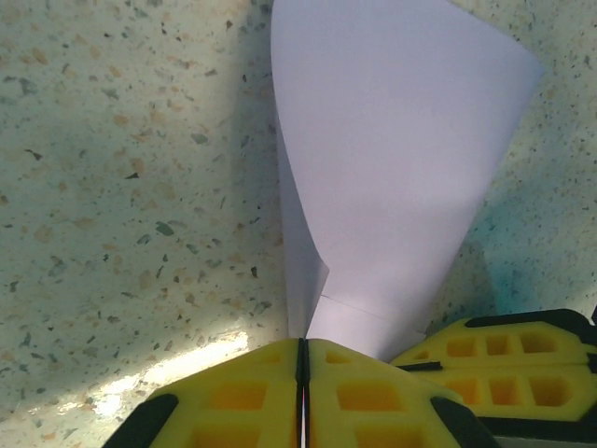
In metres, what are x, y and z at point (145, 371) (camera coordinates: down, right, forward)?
(0.043, -0.044, 0.103)

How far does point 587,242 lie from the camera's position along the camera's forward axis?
0.18m

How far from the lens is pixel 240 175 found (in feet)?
0.35

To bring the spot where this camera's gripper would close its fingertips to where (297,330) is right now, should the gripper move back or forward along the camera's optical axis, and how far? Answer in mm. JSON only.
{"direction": "forward", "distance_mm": 22}

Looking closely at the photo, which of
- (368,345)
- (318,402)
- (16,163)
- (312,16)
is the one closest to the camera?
(318,402)

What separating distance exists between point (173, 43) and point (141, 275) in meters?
0.06

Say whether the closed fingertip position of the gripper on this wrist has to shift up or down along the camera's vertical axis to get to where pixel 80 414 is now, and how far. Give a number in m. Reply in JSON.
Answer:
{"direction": "down", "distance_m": 0.018}

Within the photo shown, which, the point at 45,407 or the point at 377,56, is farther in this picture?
the point at 377,56

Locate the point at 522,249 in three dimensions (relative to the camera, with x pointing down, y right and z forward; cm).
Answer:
(1.2, 10.1, 16.2)

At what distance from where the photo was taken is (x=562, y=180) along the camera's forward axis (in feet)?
0.54

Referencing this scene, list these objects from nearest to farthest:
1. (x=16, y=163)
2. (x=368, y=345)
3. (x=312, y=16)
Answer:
(x=16, y=163) → (x=312, y=16) → (x=368, y=345)

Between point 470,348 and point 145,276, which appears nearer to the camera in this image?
point 145,276

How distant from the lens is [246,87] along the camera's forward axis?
0.10 m

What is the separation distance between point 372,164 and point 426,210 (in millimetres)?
30

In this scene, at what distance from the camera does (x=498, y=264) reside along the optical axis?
15.7cm

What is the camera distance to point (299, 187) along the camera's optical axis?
11.1 centimetres

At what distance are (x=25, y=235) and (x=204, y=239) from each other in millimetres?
43

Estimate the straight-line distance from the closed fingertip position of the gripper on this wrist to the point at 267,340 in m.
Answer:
0.03

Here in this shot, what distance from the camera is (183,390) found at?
0.210ft

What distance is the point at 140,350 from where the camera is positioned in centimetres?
10.2

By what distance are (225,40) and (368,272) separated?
8.4 cm

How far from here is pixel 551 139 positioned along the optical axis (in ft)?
0.52

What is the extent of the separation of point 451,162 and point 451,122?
0.01m

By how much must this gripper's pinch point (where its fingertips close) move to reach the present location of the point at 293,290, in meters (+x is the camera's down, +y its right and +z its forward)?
(-0.013, -0.003, 0.021)

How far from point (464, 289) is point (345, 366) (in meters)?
0.10

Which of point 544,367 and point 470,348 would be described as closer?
point 544,367

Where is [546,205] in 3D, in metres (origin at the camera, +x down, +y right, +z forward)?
(-0.008, 0.113, 0.164)
